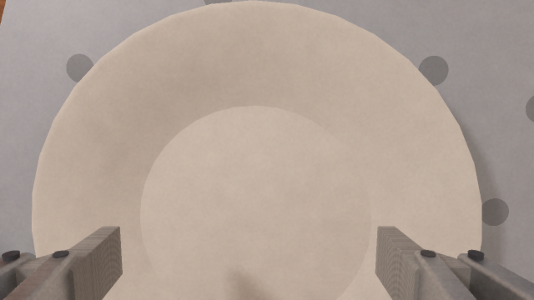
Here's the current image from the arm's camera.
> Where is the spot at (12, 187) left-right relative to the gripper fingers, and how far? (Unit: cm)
Approximately 13.7 cm left.
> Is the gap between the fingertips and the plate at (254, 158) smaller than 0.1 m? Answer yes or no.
yes
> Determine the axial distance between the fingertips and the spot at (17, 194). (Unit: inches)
Close to 2.4 in.
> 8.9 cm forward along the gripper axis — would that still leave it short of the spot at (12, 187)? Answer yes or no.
no
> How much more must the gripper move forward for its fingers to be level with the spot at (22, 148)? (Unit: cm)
Estimated 6.2 cm.
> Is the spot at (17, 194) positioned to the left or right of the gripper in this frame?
I'm going with left.
